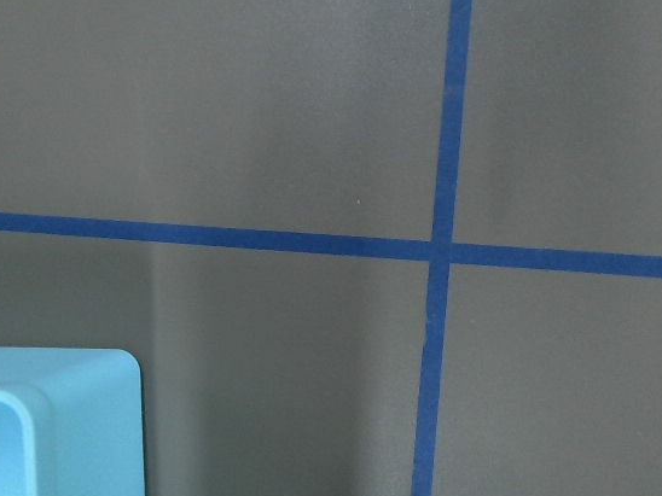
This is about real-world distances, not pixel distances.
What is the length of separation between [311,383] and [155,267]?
102mm

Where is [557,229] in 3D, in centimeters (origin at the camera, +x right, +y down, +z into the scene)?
(10.8, -0.9, 27.1)

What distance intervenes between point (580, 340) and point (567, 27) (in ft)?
0.490

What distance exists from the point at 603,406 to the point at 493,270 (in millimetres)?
84

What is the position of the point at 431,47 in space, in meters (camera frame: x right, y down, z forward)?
(0.049, -0.097, 0.270)

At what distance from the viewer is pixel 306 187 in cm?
28.2

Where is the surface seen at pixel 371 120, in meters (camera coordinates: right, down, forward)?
(0.020, -0.063, 0.276)

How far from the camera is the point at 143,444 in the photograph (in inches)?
11.84

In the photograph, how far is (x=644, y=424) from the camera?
273mm

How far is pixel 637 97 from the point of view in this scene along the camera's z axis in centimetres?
26.3

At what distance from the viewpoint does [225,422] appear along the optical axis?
295 millimetres

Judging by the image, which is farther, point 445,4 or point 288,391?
point 288,391

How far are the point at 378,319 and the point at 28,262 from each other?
0.632 feet

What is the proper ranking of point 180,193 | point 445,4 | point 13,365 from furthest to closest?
point 180,193
point 445,4
point 13,365

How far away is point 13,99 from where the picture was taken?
11.58 inches

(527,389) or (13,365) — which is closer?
(13,365)

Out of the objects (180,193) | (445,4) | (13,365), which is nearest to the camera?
(13,365)

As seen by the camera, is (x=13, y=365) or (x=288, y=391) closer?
(x=13, y=365)

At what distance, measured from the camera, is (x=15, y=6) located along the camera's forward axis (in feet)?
0.953

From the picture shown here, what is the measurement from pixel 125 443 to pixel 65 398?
6.3 cm

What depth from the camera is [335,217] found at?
281 mm

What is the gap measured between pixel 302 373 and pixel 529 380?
11.3 centimetres

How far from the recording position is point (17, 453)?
0.302 metres
